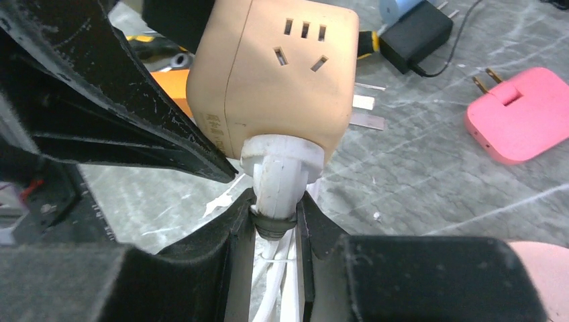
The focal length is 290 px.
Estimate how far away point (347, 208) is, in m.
0.250
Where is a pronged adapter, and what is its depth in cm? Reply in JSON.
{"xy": [516, 114], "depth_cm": 20.9}
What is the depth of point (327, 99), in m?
0.102
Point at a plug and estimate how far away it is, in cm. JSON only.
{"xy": [278, 174], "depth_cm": 10.5}
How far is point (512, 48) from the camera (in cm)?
23.6
